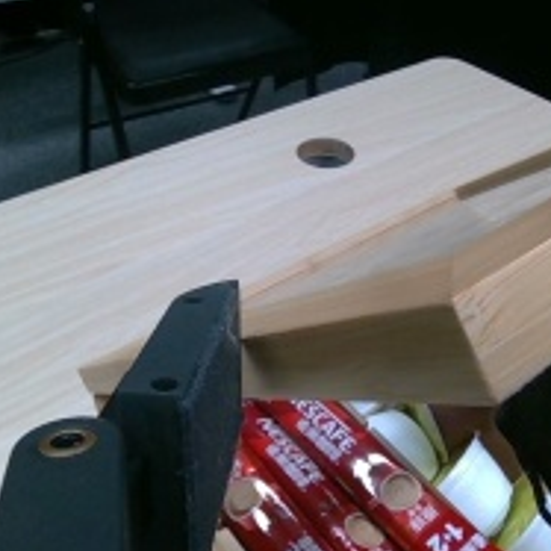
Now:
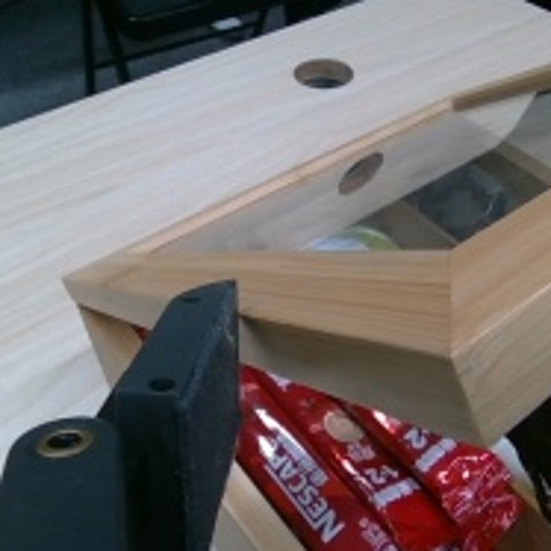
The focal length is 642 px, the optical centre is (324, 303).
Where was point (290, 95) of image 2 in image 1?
[294, 173]
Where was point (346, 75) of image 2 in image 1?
[347, 154]
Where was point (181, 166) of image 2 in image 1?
[187, 242]
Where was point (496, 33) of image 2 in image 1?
[490, 117]
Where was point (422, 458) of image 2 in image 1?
out of view
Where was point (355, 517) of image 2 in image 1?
out of view
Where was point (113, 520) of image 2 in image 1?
on the gripper
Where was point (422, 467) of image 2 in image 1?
out of view
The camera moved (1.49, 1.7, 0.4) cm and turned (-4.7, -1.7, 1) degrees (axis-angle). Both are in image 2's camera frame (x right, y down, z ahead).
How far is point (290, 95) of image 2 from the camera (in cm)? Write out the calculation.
Same point in image 1: (294, 173)
Lens distortion: small
Without the rotation = (294, 173) rotated by (4.7, 1.7, -1) degrees = (310, 118)
Disparity in y = 118 - 95 = 23 px
Pixels from centre = 118 - 303 = -185 px
Depth = (focal length · move down - pixels from centre · move ahead) / disparity = (642 · 1.7 - (-185) · 0.4) / 23 = (1091.4 - (-74)) / 23 = 1165.4 / 23 = 50.7 cm
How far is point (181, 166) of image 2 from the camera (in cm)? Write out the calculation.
Same point in image 1: (187, 242)
Lens distortion: small
Without the rotation = (187, 242) rotated by (4.7, 1.7, -1) degrees = (204, 191)
Disparity in y = 191 - 166 = 25 px
Pixels from centre = 191 - 303 = -112 px
Depth = (focal length · move down - pixels from centre · move ahead) / disparity = (642 · 1.7 - (-112) · 0.4) / 25 = (1091.4 - (-44.8)) / 25 = 1136.2 / 25 = 45.4 cm
